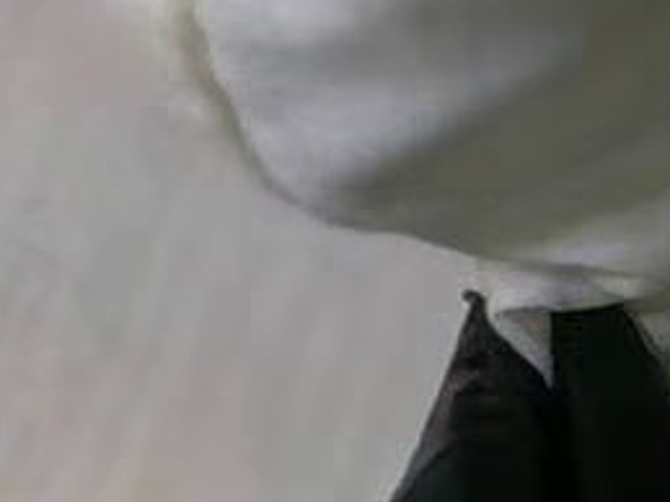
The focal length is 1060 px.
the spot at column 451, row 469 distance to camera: 3 in.
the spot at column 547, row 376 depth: 3 in.
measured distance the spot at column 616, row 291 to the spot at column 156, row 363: 23 in.
